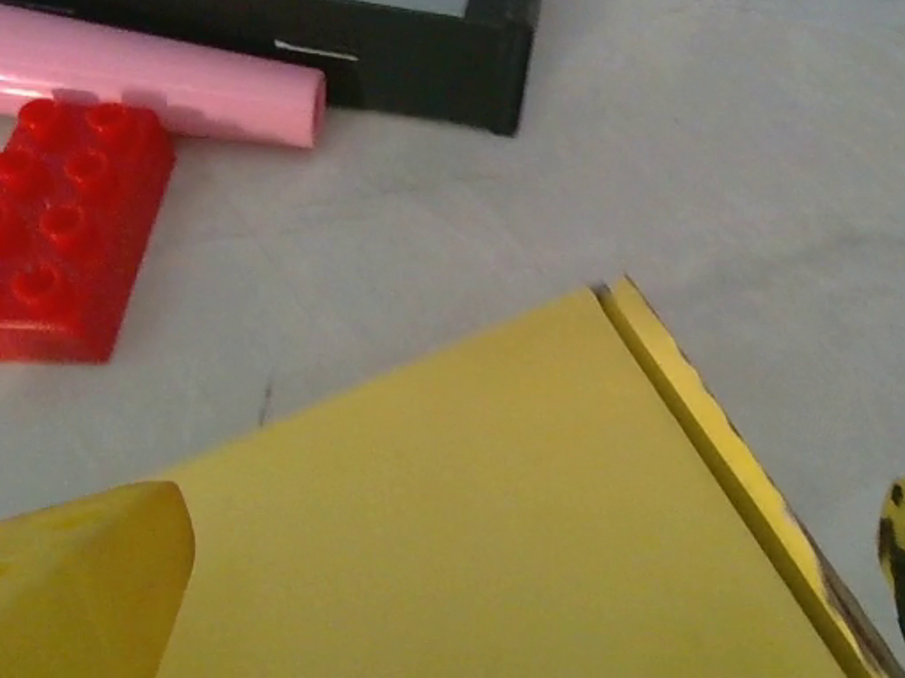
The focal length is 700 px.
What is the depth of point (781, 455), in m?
0.166
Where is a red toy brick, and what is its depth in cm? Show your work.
Position in the image: (61, 217)
Opposite edges: (14, 358), (96, 107)
Apparent size = √((96 - 14)² + (358 - 107)²) = 264 px
Physical size ≈ 6.3 cm
Distance = focal length · physical size / apparent size = 700 · 6.3 / 264 = 16.7 cm
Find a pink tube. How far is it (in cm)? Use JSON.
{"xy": [25, 55], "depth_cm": 17.5}
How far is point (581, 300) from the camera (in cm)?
14.5
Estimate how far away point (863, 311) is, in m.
0.191
